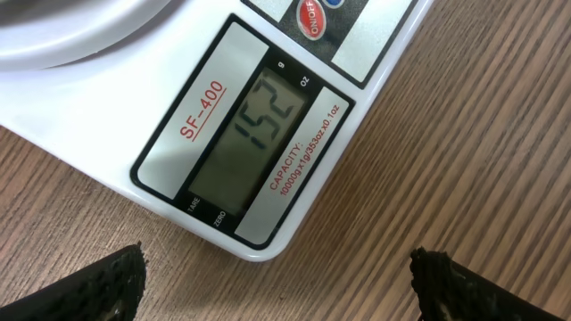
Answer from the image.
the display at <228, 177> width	0.020 metres
